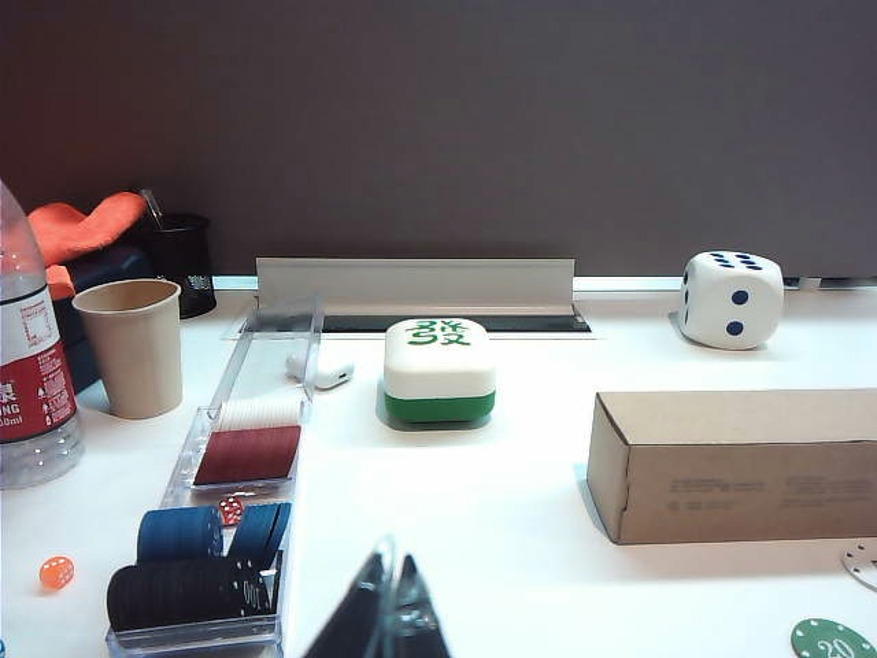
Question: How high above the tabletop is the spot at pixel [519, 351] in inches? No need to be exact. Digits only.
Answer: 0

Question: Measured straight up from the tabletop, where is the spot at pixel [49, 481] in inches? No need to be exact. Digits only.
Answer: 0

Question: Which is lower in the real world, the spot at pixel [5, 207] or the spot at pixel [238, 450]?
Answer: spot at pixel [238, 450]

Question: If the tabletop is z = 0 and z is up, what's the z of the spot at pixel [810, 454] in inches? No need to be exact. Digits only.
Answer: 2

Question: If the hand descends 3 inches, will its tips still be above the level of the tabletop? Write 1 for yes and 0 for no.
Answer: 1

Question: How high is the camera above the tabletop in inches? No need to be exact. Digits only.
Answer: 10

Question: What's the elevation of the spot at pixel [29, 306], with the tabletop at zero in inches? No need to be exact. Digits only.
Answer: 5

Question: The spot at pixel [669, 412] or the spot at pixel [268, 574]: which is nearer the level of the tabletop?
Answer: spot at pixel [268, 574]

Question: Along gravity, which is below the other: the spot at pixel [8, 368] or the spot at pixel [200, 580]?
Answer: spot at pixel [200, 580]

